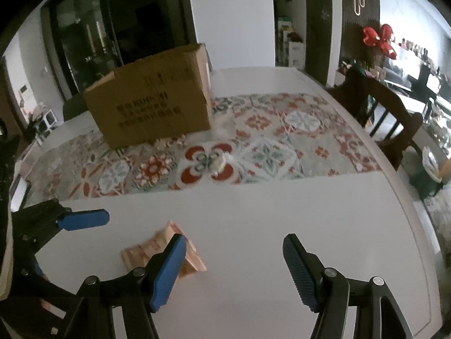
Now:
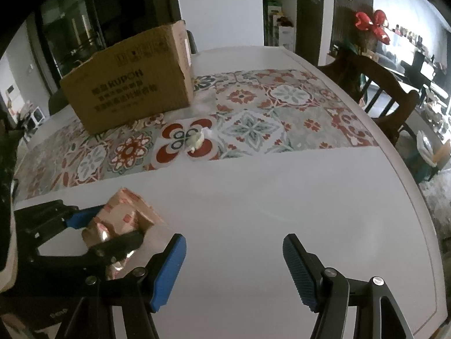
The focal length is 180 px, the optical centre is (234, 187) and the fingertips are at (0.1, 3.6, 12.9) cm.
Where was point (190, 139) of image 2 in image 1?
[213, 163]
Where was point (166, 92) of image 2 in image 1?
[189, 115]
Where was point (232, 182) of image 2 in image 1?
[252, 205]
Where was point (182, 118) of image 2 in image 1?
[203, 141]
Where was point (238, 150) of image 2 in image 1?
[257, 175]
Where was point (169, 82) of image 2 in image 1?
[192, 106]
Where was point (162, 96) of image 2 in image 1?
[185, 119]
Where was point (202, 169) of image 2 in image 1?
[224, 192]
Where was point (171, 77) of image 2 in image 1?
[194, 102]
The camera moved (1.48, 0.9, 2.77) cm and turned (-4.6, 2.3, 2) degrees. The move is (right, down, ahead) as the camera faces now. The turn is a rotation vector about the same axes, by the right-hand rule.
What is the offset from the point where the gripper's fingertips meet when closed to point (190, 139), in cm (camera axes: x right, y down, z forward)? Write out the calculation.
Match in image 1: (213, 163)
Lens distortion: too large to triangulate
Estimated depth ~ 22.1 cm
Right of the camera ~ -5.7 cm
Down from the camera ~ -6.2 cm
Offset = (right, down, depth) - fingertips = (-5.7, -6.2, 22.1) - (0.1, 3.6, 12.9) = (-5.8, -9.8, 9.2) cm
Would closing now pinch that exact spot? no
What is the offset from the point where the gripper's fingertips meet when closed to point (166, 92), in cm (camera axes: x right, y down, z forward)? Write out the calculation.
Match in image 1: (189, 115)
Lens distortion: too large to triangulate
Estimated depth ~ 24.7 cm
Right of the camera ~ -11.1 cm
Down from the camera ~ -15.3 cm
Offset = (right, down, depth) - fingertips = (-11.1, -15.3, 24.7) - (0.1, 3.6, 12.9) = (-11.2, -18.9, 11.8) cm
Would closing now pinch that exact spot? no
